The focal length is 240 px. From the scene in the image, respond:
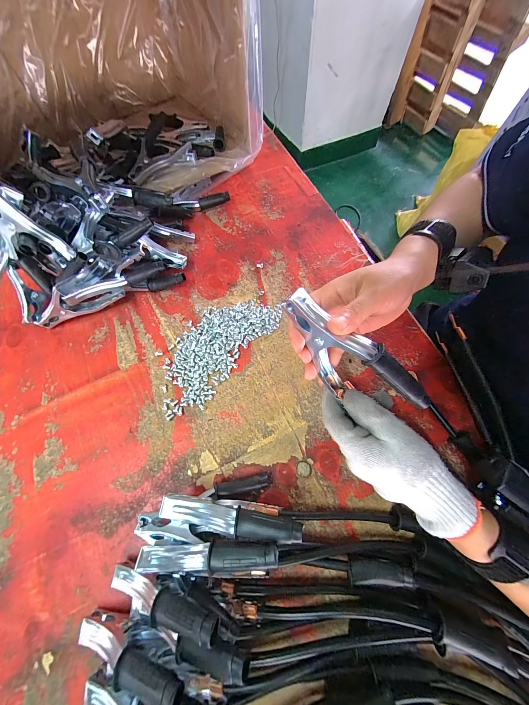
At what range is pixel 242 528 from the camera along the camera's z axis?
0.227 m

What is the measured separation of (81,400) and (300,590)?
360 mm

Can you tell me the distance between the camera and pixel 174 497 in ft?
0.837

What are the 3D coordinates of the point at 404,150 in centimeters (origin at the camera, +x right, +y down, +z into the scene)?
(99.2, -142.7, 172.4)

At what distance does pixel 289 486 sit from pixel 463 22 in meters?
2.187

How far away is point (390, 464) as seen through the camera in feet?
0.704

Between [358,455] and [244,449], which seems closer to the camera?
[358,455]

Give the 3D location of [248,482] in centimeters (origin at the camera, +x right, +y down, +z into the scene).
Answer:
(-1.9, 15.5, 29.1)

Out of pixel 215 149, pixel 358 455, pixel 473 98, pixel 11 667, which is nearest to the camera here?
pixel 358 455

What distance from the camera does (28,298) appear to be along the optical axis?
1.255 feet

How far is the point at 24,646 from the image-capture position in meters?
0.253

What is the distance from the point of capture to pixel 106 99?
548 millimetres

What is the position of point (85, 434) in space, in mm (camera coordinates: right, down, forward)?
(-242, 110, 330)

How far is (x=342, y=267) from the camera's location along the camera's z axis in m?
0.418

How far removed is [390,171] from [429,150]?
1.223 feet

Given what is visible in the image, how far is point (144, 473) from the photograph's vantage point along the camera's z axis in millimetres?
311

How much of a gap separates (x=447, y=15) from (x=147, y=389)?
2191 millimetres

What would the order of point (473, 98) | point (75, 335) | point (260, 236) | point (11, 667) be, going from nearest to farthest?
point (11, 667), point (75, 335), point (260, 236), point (473, 98)

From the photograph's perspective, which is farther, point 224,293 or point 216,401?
point 224,293

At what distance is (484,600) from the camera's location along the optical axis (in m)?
0.235

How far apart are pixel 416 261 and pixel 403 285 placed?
36mm

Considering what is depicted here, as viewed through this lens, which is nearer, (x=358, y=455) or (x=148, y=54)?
(x=358, y=455)

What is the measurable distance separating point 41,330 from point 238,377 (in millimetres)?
327
